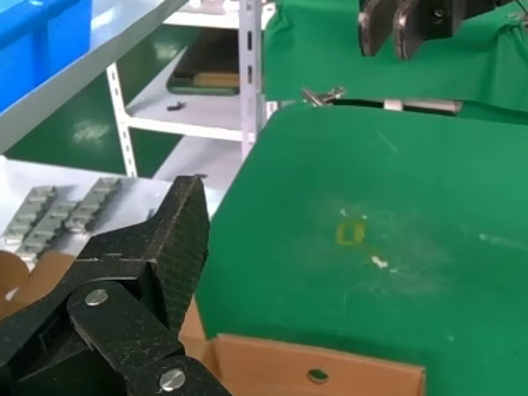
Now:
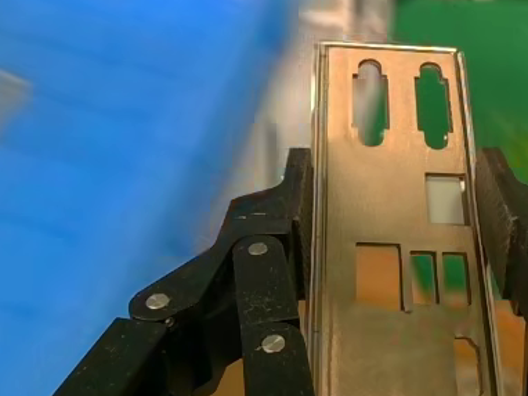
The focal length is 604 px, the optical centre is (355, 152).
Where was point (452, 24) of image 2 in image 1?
[312, 122]
